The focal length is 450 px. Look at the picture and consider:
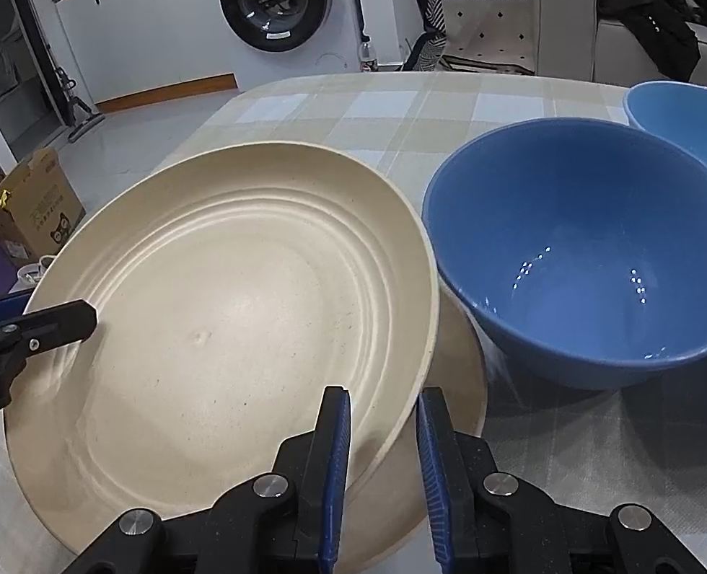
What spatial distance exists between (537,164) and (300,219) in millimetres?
156

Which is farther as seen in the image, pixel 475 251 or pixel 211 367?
pixel 475 251

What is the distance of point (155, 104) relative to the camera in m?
2.332

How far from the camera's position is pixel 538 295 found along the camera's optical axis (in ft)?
0.840

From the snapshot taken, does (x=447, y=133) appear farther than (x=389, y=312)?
Yes

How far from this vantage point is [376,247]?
0.182 meters

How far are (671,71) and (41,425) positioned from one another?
168.9cm

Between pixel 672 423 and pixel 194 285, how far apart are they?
27.2 centimetres

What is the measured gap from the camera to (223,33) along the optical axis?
188.2 cm

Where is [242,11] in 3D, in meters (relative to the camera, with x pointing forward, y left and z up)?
(1.633, 0.502, 1.205)

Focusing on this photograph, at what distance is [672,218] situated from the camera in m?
0.216

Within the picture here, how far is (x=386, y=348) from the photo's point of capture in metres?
0.162

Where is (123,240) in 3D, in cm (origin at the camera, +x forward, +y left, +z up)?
(21.1, 12.1, 2.5)

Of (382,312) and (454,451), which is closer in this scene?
(454,451)

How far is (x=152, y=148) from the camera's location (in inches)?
73.75

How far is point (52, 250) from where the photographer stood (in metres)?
1.337

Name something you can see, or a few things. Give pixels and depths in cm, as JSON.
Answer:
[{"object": "large bowl", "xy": [596, 256], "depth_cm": 25.7}, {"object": "plate", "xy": [229, 328], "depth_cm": 19.0}]

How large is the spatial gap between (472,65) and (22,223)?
6.391 feet
